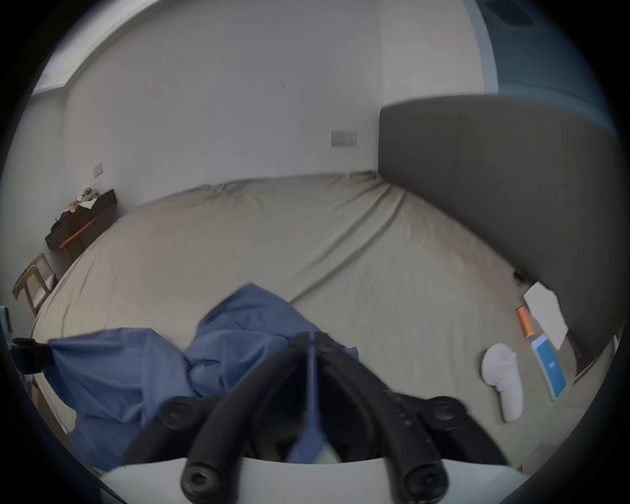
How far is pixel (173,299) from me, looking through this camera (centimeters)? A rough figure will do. Maybe 32 cm.
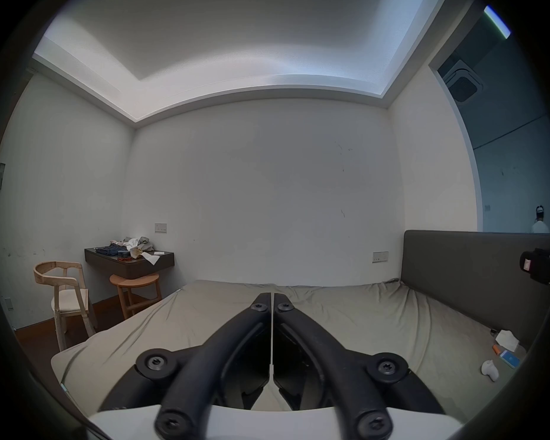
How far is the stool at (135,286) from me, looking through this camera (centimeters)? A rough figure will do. Maybe 87 cm.
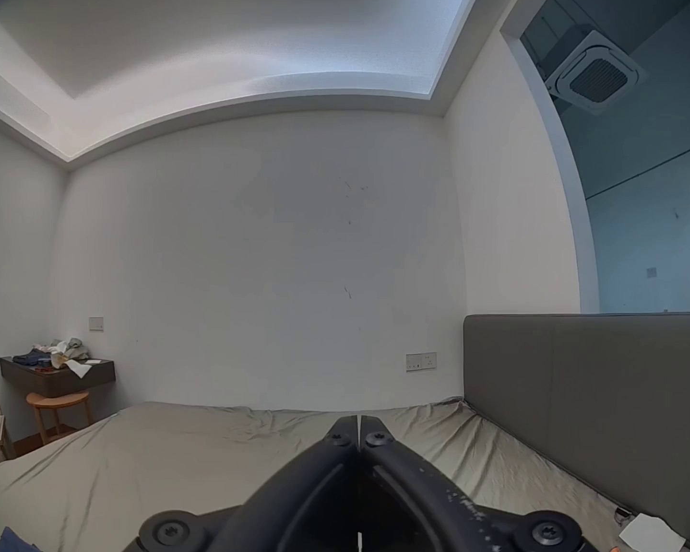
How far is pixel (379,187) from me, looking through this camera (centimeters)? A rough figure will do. Maybe 157 cm.
